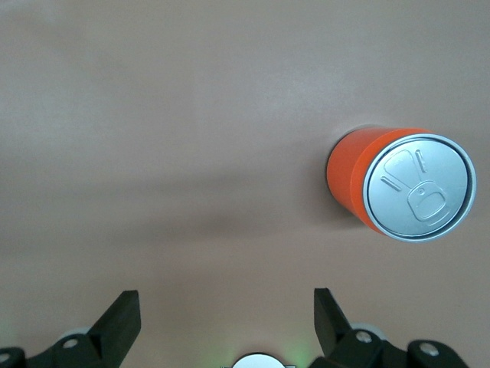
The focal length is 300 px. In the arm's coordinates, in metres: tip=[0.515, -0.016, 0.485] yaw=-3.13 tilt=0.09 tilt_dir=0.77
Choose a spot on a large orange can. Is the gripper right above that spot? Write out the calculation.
Large orange can: at (406, 180)
Going straight down, the gripper lands at: (253, 173)
Offset right in the image ≈ 0.231 m
Offset up in the image ≈ 0.014 m, ignoring height (the point only appears below the landing spot because of the viewpoint)
Image right, in the arm's axes = (cos(yaw), sin(yaw)) = (cos(-3.13), sin(-3.13)) = (-1.000, -0.012)
Image up, in the arm's axes = (-sin(yaw), cos(yaw)) = (0.012, -1.000)
Move = offset right × image right + offset up × image up = 0.231 × (-1.000, -0.012) + 0.014 × (0.012, -1.000) = (-0.231, -0.017) m
New position = tip + move = (0.515, -0.016) + (-0.231, -0.017) = (0.284, -0.033) m
Length of the move = √((-0.231)² + (-0.017)²) = 0.232 m
Lined up (within 0.02 m)? 0.232 ≥ 0.02, so no
